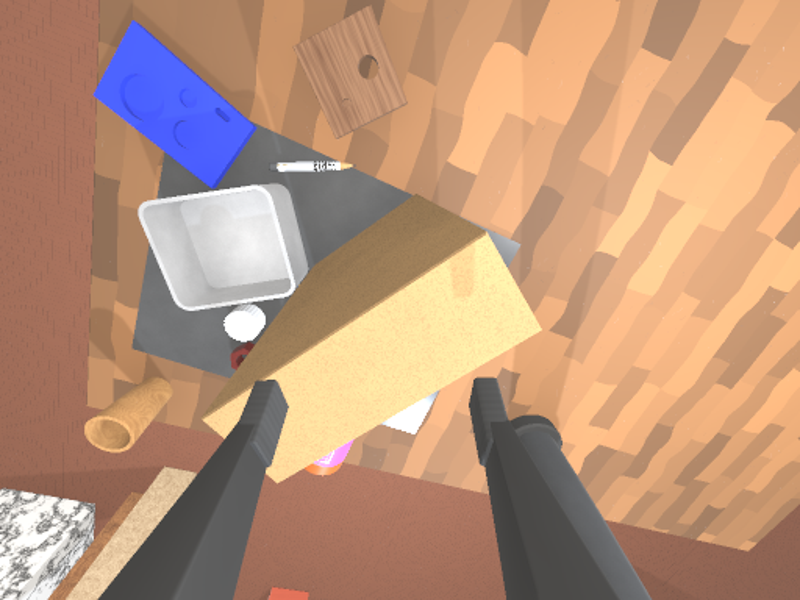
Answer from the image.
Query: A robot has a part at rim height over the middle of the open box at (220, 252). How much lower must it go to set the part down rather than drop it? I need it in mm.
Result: 56 millimeters
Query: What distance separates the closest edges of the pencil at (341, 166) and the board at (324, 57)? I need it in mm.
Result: 20 millimeters
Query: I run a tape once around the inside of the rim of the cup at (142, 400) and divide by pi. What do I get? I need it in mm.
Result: 41 millimeters
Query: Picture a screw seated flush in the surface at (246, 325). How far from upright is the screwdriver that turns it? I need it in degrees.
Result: 1°
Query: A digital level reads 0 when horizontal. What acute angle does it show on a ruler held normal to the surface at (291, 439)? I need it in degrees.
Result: 90°
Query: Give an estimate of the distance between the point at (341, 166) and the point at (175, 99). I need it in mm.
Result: 156 millimeters
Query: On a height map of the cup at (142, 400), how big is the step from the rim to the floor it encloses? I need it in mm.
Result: 75 millimeters
